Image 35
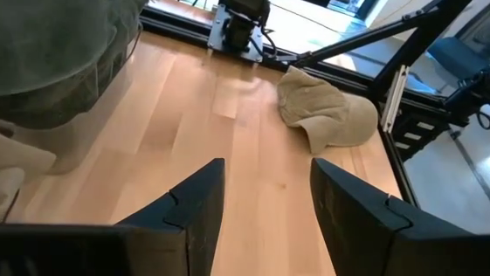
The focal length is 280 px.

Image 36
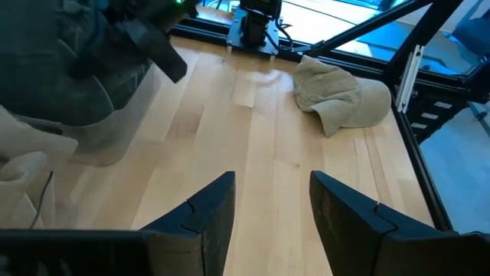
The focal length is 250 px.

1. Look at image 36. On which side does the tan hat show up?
Right.
